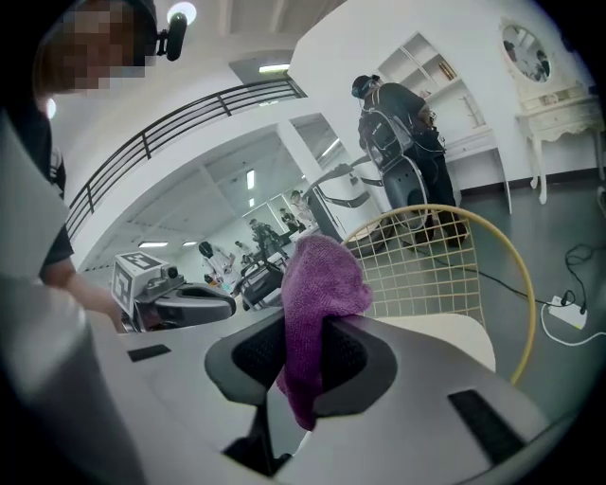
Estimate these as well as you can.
- camera depth of point column 301, row 164: 231 cm
- point column 358, row 215 distance from viewpoint: 150 cm
- point column 308, row 111 z distance from camera: 222 cm
- nearer of point column 321, row 224 and point column 345, row 191: Point column 345, row 191
